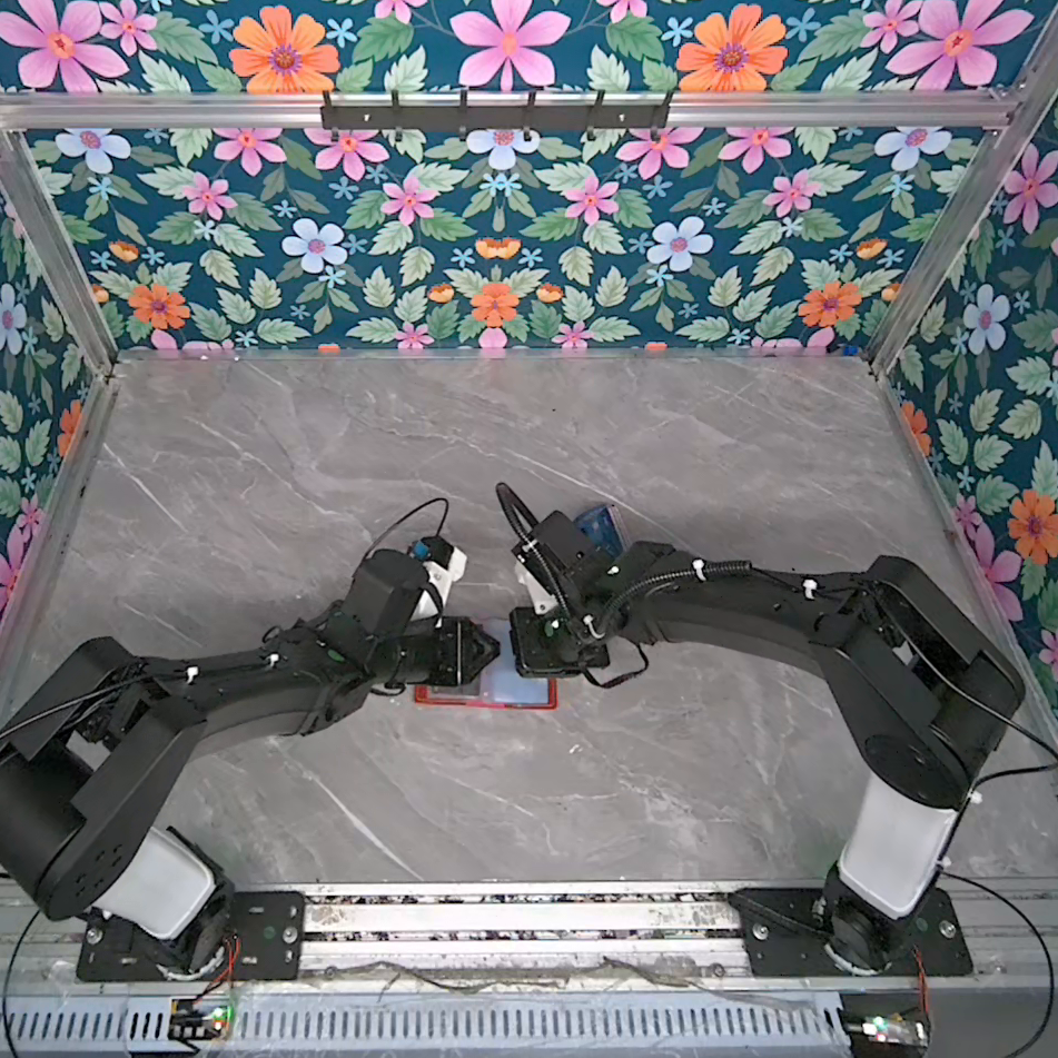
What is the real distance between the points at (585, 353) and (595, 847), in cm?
69.6
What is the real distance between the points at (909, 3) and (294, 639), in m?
0.903
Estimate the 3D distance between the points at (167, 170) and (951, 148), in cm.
97.3
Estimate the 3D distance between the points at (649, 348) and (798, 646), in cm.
76.9
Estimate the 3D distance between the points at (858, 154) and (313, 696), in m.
0.911
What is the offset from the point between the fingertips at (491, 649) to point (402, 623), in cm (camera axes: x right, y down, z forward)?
-8.7, -6.4, -15.2
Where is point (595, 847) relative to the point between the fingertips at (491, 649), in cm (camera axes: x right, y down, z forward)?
10.1, 17.8, -7.3
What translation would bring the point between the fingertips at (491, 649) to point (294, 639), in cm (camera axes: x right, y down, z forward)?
-17.3, -6.5, -21.2
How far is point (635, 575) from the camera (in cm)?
68.0
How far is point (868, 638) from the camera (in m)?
0.494
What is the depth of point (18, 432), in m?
1.063
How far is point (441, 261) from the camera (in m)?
1.148
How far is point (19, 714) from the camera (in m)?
0.476
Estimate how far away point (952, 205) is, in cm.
105.4
